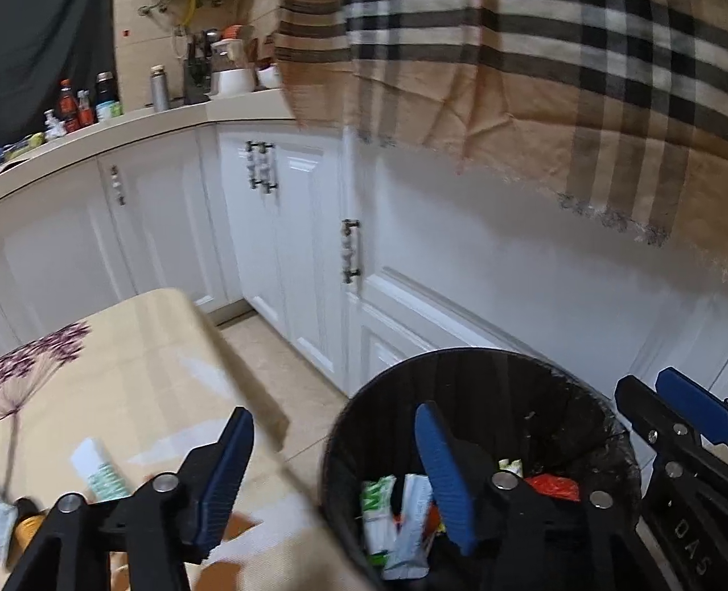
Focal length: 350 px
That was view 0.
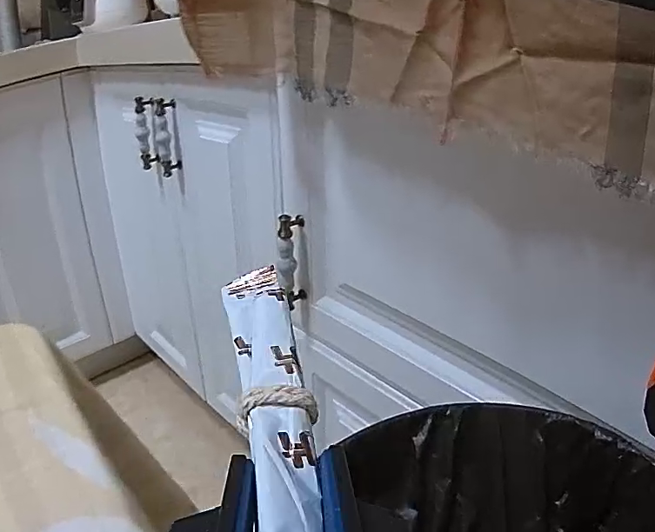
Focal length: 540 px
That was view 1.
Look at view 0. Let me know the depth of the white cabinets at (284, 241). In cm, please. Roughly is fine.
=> 80cm
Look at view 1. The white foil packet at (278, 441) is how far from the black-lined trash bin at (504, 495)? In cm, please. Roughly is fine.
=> 28cm
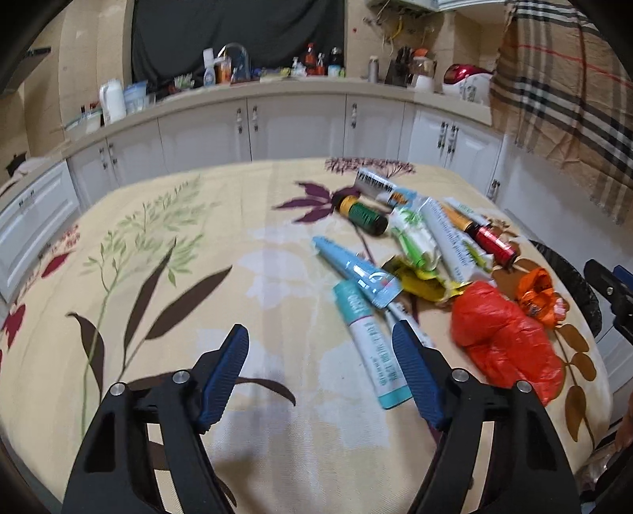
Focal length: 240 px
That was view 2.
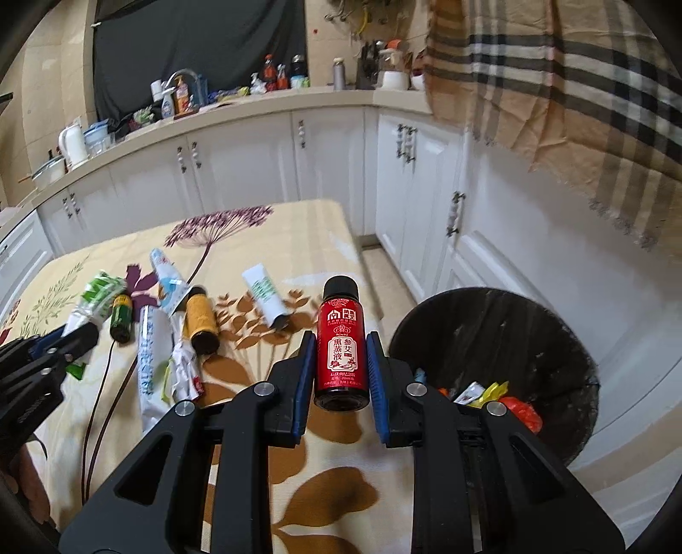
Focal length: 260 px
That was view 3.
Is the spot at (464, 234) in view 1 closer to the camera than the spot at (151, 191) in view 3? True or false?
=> true
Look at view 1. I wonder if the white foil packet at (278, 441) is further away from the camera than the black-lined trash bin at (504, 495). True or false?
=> false
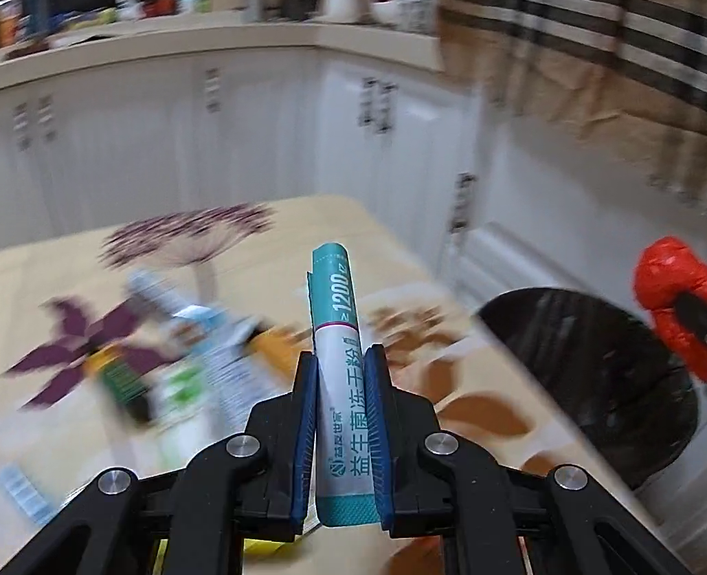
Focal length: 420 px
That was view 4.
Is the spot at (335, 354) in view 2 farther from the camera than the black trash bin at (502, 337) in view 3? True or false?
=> false
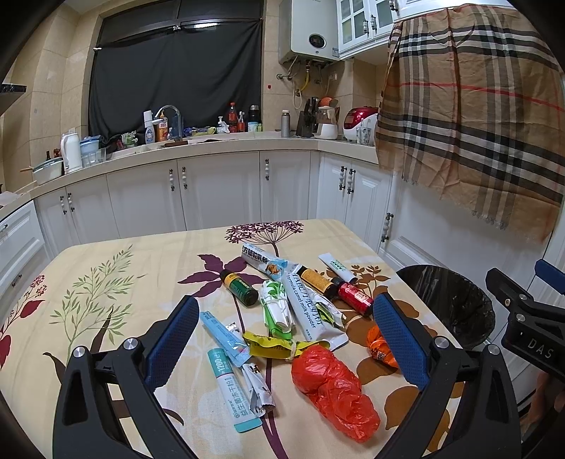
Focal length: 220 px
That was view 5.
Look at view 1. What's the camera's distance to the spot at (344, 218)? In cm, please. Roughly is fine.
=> 54cm
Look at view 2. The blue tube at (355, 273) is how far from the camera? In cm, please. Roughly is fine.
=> 18cm
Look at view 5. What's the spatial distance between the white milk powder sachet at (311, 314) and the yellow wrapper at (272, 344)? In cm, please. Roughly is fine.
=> 6cm
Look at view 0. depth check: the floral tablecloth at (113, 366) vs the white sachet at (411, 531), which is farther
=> the white sachet
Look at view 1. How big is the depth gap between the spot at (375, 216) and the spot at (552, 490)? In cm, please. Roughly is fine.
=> 18cm
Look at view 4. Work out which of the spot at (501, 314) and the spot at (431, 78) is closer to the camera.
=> the spot at (501, 314)
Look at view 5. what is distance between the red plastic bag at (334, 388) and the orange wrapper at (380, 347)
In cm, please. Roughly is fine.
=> 8cm
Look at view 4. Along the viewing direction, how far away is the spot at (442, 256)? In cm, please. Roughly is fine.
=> 85cm
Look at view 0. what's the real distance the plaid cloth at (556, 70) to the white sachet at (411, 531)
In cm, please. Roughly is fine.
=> 41cm
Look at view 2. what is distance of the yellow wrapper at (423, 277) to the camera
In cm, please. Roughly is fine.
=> 15cm
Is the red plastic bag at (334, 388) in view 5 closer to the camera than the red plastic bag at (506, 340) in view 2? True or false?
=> false
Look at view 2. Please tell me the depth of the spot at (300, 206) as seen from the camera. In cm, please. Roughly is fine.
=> 28cm
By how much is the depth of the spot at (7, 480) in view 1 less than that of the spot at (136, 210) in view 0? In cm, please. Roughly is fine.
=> 63cm
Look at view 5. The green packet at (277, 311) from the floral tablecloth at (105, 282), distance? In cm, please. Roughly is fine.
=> 31cm
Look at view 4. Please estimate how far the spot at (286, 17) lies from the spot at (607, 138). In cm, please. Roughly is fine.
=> 129cm
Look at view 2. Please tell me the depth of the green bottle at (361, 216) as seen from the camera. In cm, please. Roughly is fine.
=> 23cm
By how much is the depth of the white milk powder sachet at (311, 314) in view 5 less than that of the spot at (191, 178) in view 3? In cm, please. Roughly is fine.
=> 70cm
